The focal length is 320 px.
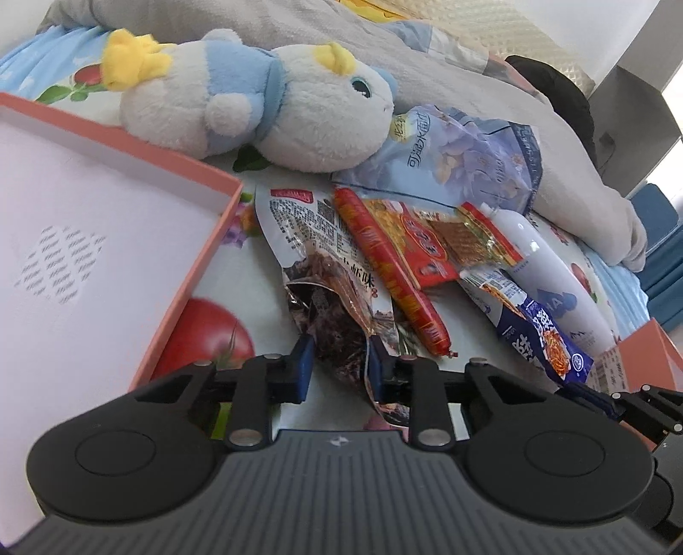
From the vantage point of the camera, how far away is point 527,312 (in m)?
0.237

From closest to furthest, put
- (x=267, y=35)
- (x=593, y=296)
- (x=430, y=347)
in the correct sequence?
(x=430, y=347) < (x=267, y=35) < (x=593, y=296)

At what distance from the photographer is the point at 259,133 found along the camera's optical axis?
0.704 feet

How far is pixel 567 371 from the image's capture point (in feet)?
0.702

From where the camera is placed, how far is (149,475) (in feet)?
0.138

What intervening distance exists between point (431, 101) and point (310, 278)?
1.088 feet

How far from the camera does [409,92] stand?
14.31 inches

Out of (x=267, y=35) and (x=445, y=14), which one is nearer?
(x=267, y=35)

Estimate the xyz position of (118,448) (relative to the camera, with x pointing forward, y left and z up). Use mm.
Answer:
(47, 47, -38)

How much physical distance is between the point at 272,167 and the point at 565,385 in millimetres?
315

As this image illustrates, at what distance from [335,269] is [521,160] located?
0.943ft

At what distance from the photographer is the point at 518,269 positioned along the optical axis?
12.01 inches

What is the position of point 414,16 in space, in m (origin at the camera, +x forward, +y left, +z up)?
(1.240, -0.380, 1.306)

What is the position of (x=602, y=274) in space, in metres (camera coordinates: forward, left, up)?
(0.517, -0.562, -0.014)

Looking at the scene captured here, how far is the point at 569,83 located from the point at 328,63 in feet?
3.855

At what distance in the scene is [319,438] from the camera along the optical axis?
6.0 centimetres

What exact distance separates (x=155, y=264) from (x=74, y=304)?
0.184ft

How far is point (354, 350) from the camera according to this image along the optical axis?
151 millimetres

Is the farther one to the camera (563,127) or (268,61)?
(563,127)

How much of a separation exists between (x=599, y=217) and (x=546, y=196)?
0.656 feet

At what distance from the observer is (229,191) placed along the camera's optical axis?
19.2 centimetres

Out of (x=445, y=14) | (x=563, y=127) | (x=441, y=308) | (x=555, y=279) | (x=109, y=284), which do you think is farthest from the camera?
(x=445, y=14)

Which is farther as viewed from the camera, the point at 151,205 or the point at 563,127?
the point at 563,127
